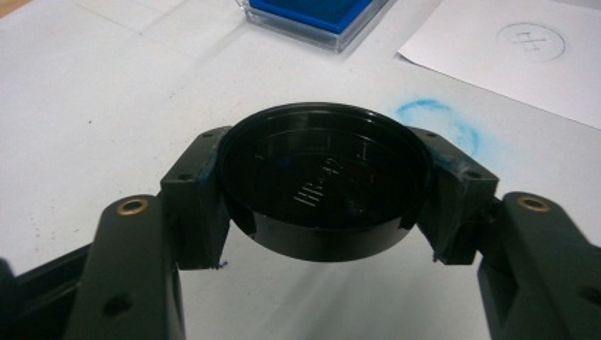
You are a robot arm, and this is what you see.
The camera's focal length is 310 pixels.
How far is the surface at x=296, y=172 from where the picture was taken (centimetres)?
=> about 10.6 cm
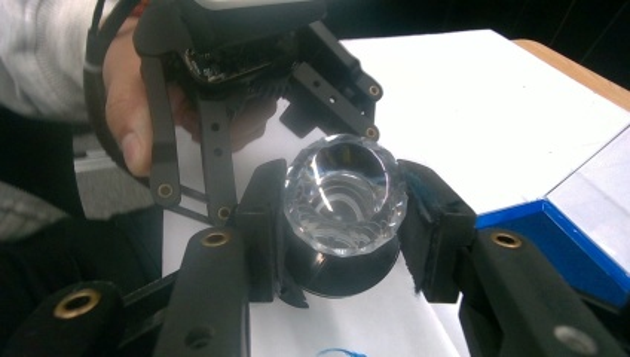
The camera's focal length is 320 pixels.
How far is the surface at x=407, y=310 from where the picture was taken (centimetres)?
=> about 18.9 cm
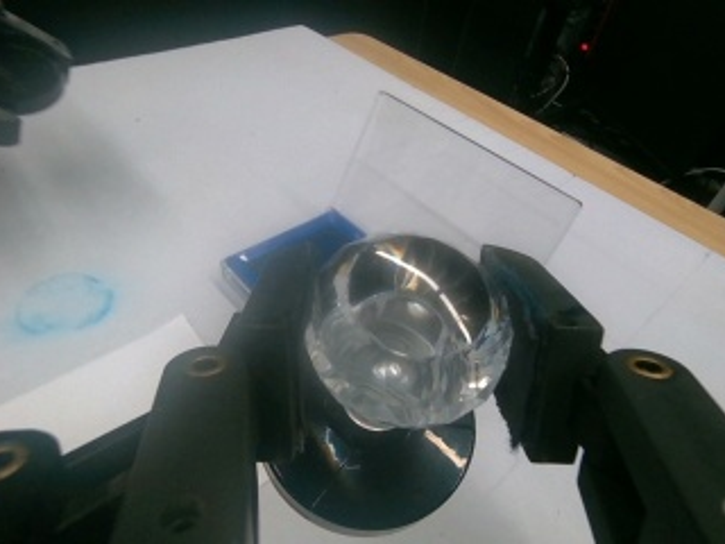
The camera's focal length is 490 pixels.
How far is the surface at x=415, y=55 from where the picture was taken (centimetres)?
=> about 147.0 cm
